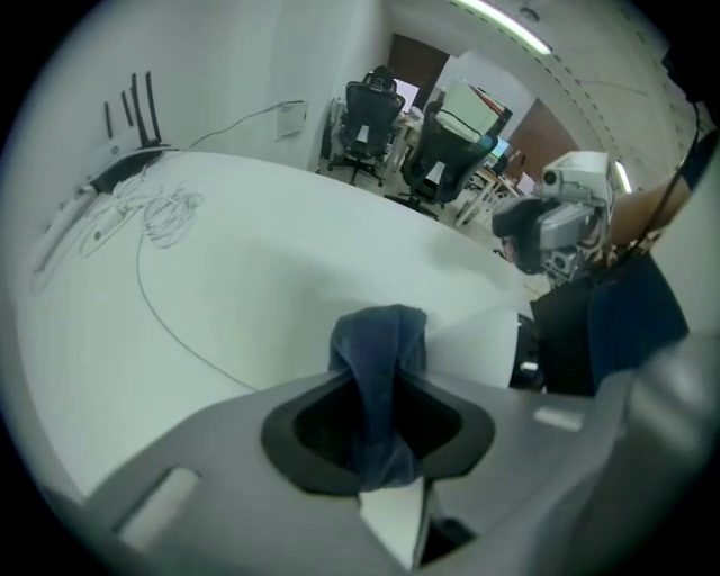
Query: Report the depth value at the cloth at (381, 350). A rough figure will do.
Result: Around 0.10 meters.
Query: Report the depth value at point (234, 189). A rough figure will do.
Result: Around 0.20 meters.
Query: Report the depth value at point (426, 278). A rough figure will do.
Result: Around 0.22 meters.
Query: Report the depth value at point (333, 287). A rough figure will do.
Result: Around 0.17 meters.
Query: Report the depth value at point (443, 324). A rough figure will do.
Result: Around 0.19 meters.
